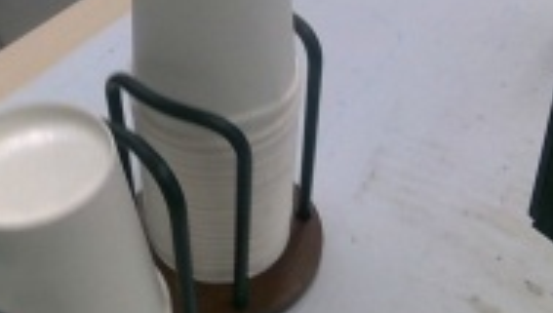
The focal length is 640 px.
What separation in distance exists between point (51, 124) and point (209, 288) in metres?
0.145

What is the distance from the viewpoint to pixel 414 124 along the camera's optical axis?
429 millimetres

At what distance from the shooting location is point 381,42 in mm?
494

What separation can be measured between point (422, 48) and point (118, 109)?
296 mm

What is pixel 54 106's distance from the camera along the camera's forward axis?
20.3 cm

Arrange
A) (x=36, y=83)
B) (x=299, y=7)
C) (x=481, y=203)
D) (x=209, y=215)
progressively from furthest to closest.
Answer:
(x=299, y=7)
(x=36, y=83)
(x=481, y=203)
(x=209, y=215)

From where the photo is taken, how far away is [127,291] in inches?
8.48

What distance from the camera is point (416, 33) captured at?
50.4 centimetres

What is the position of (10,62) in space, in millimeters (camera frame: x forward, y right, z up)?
(484, -215, 74)

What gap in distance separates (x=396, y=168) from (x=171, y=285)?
0.520 feet

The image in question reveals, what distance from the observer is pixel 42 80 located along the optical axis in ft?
1.456

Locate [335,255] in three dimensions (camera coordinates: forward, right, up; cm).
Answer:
(35.2, 2.9, -5.2)

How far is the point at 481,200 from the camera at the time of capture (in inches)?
15.18

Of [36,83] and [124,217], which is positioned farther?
[36,83]

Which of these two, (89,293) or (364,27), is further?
(364,27)

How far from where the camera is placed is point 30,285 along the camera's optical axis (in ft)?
0.609

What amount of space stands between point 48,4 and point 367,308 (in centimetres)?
156.0

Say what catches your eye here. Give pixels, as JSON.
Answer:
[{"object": "wire holder", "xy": [200, 176]}]
